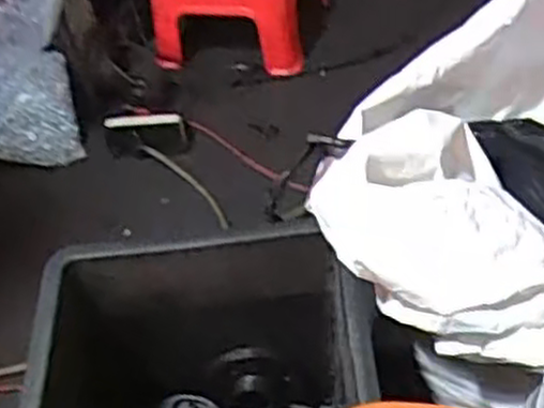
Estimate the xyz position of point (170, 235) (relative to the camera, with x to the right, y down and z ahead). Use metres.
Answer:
(-0.130, 0.039, 1.108)

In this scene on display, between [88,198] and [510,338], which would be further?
[88,198]

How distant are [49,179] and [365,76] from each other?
1.639 feet

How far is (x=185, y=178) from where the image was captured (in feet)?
3.77

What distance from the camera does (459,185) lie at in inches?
25.24

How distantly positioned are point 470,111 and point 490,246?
19.3 centimetres

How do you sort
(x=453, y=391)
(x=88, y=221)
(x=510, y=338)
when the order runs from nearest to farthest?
(x=510, y=338), (x=453, y=391), (x=88, y=221)

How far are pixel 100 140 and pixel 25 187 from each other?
0.12 meters

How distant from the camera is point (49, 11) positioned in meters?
1.10

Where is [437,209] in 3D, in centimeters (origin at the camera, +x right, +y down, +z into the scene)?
(12.0, 0.4, 62.0)

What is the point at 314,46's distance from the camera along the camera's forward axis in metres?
1.33

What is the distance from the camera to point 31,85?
1.18 m

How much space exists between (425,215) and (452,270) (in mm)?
43

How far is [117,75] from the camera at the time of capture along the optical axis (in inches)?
49.20

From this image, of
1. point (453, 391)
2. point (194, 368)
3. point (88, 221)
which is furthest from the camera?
point (88, 221)

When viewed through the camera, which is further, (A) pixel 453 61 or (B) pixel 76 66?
(B) pixel 76 66

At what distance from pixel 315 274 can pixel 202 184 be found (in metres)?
0.41

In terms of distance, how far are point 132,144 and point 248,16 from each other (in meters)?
0.26

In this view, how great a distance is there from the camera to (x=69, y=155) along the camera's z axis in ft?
3.99

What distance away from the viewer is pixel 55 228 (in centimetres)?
118.9

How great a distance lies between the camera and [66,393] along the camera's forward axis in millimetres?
835

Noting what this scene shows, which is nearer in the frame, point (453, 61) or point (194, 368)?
point (453, 61)

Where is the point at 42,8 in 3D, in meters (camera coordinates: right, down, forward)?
(-0.298, -0.254, 1.101)
